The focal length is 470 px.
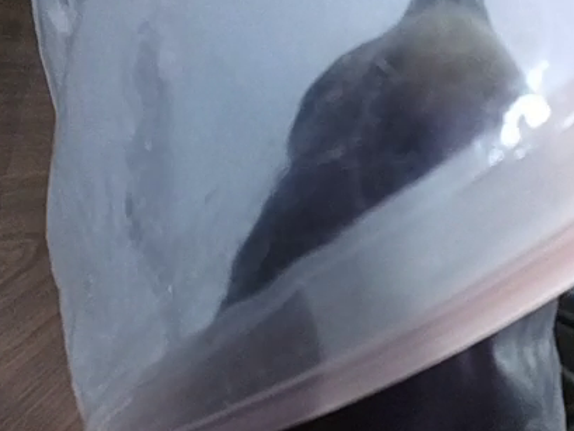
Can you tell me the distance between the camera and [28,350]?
10.91 inches

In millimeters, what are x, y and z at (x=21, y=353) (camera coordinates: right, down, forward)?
(-176, 87, 268)

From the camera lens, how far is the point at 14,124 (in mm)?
264

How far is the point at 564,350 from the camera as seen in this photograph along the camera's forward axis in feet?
0.39

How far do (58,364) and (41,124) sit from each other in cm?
16.9

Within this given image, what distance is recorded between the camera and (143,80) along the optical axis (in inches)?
7.29

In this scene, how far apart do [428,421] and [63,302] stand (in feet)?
1.04

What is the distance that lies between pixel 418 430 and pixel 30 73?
310mm

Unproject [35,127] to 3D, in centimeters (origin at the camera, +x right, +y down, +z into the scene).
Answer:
(-17.2, -6.0, 28.8)

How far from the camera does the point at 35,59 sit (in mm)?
279

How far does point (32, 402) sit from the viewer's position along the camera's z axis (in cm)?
27.3

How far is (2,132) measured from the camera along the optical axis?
9.98 inches

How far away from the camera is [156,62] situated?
18.1 centimetres

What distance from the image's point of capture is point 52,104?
0.998ft

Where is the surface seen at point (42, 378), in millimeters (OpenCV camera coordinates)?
(-174, 111, 289)
